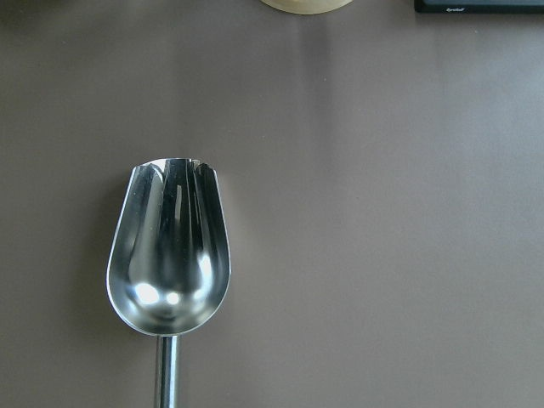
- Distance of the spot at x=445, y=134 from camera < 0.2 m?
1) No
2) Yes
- 1) No
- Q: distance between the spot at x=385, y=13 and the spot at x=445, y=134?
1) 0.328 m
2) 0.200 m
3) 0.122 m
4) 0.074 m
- 3) 0.122 m
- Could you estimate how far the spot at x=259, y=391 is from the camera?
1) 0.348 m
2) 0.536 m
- 1) 0.348 m
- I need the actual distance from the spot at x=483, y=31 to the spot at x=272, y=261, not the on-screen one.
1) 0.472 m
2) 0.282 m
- 2) 0.282 m
